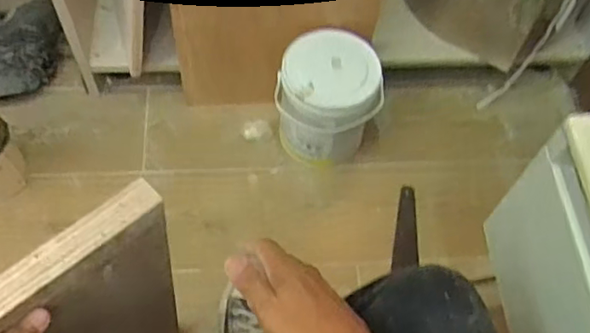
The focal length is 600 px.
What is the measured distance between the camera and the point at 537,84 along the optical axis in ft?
4.46

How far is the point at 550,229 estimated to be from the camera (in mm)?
632

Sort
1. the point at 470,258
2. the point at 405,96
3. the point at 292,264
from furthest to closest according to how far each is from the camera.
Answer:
1. the point at 405,96
2. the point at 470,258
3. the point at 292,264

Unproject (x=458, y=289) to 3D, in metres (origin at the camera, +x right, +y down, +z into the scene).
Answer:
(0.144, 0.108, 0.530)

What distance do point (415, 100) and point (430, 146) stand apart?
0.355ft

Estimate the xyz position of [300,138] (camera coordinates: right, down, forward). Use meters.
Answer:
(0.010, -0.052, 1.134)

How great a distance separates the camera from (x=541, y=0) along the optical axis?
3.566 feet

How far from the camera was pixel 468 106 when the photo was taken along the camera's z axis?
130.4 cm

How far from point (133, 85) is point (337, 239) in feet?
1.76

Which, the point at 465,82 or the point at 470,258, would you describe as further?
the point at 465,82

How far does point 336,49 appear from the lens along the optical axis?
1056 millimetres

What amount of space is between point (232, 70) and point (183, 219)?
0.986 ft

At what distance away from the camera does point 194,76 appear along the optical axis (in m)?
1.17

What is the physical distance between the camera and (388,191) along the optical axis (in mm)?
1169

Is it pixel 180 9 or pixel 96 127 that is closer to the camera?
pixel 180 9

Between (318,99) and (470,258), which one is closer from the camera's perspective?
(318,99)

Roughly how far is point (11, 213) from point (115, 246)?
0.56 m

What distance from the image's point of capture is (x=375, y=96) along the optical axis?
107.0 cm

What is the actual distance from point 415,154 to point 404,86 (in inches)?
6.18

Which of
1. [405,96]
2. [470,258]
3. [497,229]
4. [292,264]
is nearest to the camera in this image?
[292,264]

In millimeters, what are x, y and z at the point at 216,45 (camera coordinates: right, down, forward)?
(-146, -224, 1116)

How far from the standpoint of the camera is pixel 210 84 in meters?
1.19

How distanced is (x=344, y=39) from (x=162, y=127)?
1.389ft
